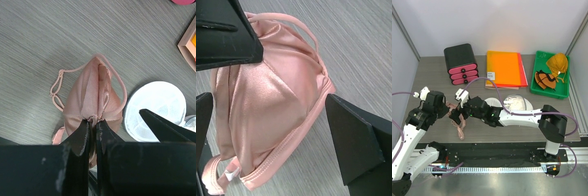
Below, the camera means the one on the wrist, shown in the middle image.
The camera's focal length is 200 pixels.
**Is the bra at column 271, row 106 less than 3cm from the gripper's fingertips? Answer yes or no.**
yes

